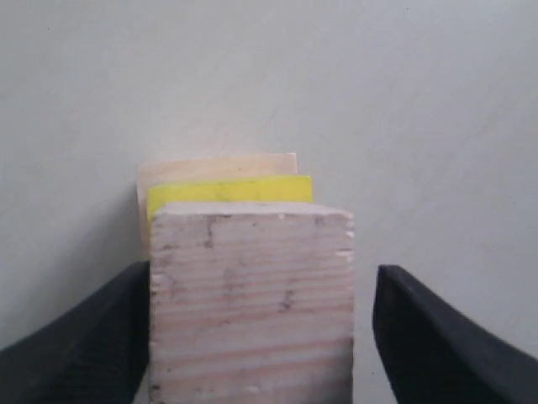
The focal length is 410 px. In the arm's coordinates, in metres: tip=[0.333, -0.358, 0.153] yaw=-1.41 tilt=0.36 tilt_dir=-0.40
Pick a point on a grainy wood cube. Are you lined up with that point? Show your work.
Grainy wood cube: pixel (253, 278)
Going straight down, the gripper lands at: (273, 293)
Gap right in the picture ≈ -0.008 m
Gap up in the picture ≈ 0.010 m
Picture right, in the arm's axes = (cos(yaw), sin(yaw)) = (cos(-1.41), sin(-1.41)) = (0.160, -0.987)
Picture up, in the arm's axes = (-sin(yaw), cos(yaw)) = (0.987, 0.160)
Move = gap right × picture right + gap up × picture up = -0.008 × (0.160, -0.987) + 0.010 × (0.987, 0.160) = (0.009, 0.009) m
New position = tip + move = (0.333, -0.358) + (0.009, 0.009) = (0.342, -0.349) m
Length of the move = √(0.009² + 0.009²) = 0.013 m
Lined up (within 0.02 m)? 0.013 < 0.02, so yes
